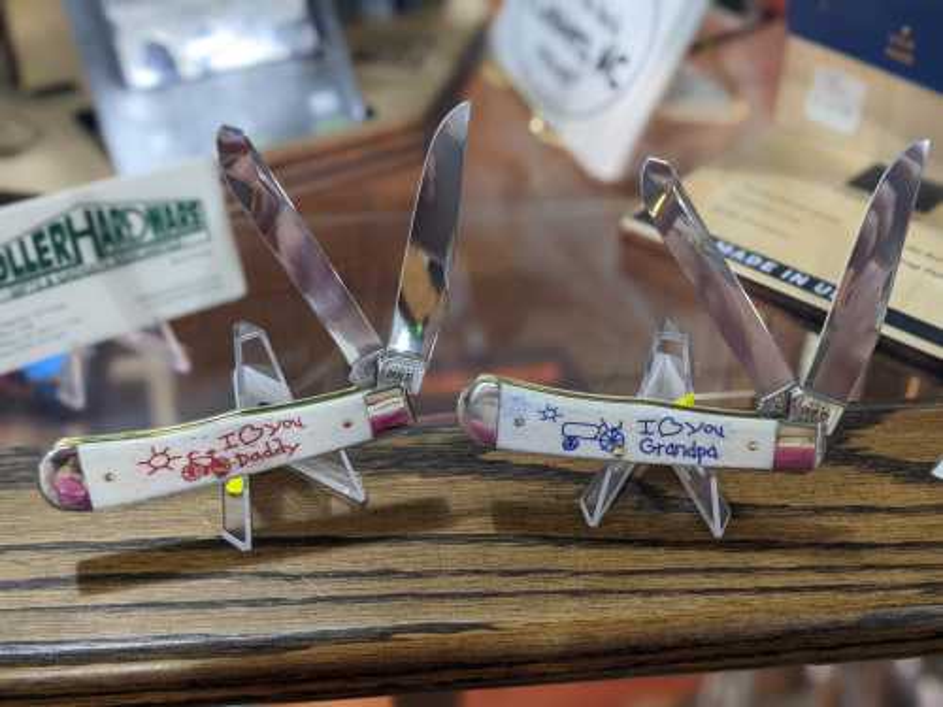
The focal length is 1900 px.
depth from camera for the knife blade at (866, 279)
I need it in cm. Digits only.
53.3
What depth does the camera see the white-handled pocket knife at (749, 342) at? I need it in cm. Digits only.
53.9
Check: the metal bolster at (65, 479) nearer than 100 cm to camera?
Yep.
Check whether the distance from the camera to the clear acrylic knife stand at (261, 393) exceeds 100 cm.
Nope.
